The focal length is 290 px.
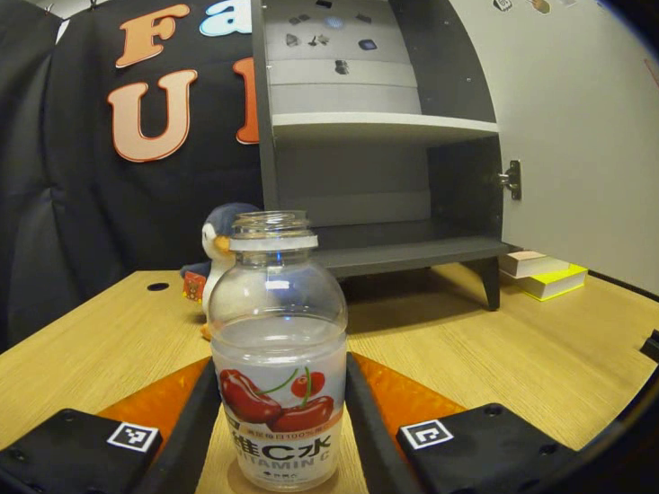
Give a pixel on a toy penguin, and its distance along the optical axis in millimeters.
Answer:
(218, 240), 382 millimeters

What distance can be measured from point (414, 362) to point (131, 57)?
1259mm

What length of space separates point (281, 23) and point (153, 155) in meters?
0.600

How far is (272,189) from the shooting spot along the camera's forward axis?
1.133ft

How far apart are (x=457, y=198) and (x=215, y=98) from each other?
2.468 feet

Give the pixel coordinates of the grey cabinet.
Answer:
(374, 127)

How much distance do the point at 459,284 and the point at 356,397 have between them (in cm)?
53.8

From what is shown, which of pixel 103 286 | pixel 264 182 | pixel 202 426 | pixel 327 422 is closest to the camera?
pixel 202 426

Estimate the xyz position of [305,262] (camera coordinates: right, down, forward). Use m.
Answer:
(-0.010, 0.008, 0.126)

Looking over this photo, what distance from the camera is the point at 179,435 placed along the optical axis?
0.232ft

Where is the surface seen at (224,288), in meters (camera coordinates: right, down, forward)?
(-0.045, 0.021, 0.119)

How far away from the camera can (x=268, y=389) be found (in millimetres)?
105

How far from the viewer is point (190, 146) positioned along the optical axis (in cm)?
74.6

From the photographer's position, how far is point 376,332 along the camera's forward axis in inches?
16.77

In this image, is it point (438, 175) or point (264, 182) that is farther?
point (438, 175)

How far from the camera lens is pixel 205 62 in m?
0.687

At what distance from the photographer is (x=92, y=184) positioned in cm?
72.4

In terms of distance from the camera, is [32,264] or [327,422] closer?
[327,422]

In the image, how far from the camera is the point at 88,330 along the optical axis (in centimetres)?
39.1

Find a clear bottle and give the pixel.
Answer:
(279,370)
